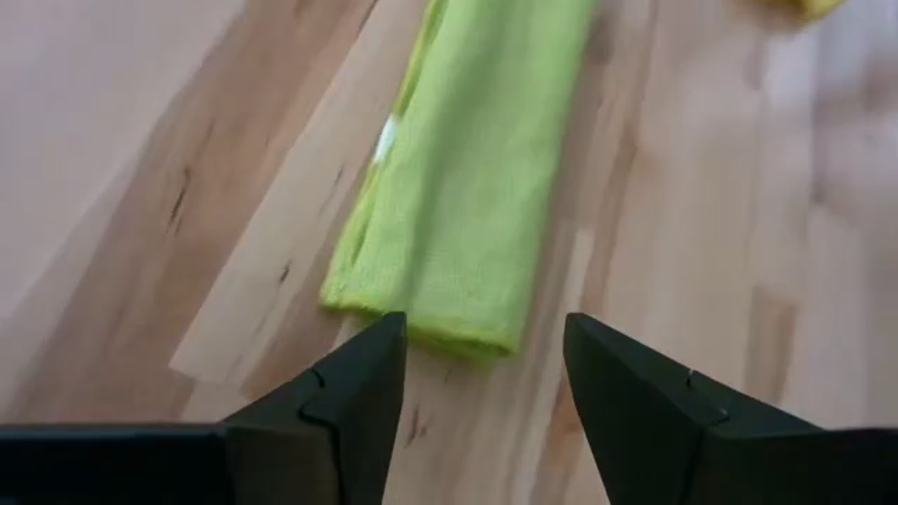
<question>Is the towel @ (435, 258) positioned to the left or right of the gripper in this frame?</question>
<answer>left</answer>
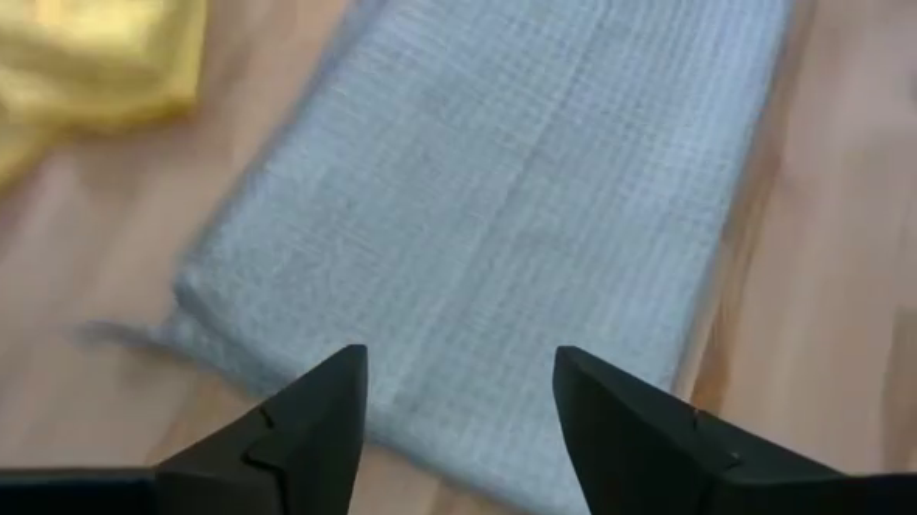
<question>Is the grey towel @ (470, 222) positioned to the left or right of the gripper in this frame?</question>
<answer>right</answer>
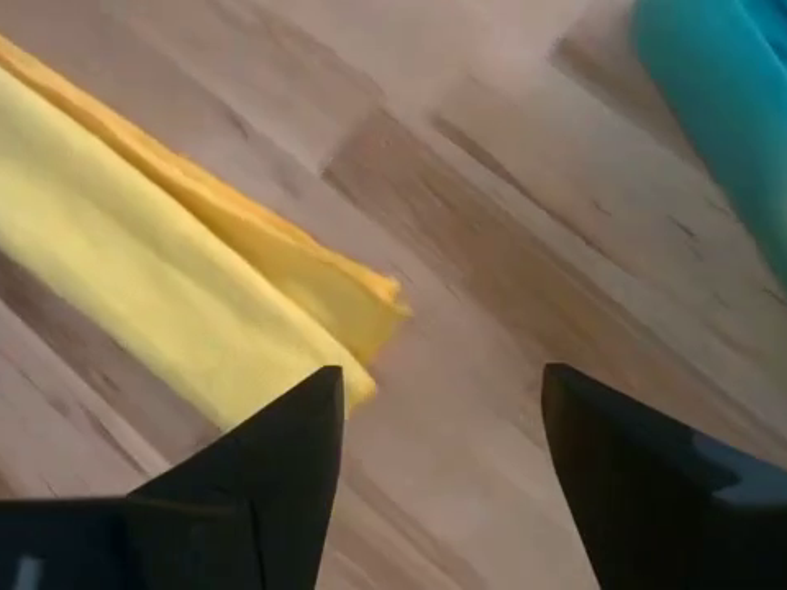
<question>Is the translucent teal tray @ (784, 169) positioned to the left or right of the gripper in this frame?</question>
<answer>right</answer>
